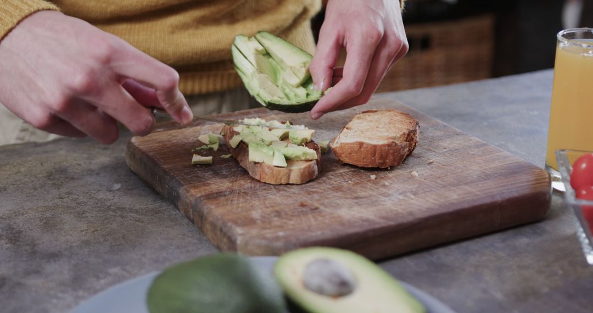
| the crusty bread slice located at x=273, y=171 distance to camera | 102.9 centimetres |
